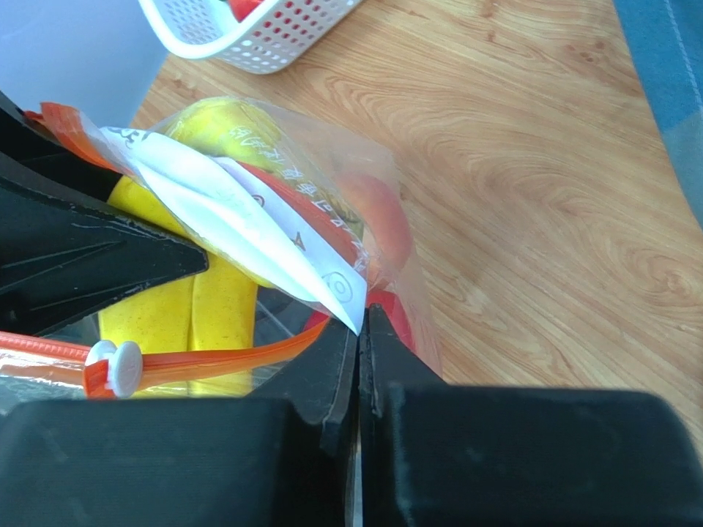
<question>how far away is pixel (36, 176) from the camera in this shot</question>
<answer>16.0 centimetres.</answer>
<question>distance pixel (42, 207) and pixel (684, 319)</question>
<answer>33.2 centimetres.</answer>
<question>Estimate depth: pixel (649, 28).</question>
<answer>23.1 centimetres.</answer>
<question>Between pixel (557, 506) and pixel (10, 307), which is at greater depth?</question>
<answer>Pixel (10, 307).</answer>
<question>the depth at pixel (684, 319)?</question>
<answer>27.8 centimetres.</answer>
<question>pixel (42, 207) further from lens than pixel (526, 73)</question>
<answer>Nope.</answer>
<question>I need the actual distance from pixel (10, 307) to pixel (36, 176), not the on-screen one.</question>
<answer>5.0 centimetres.</answer>
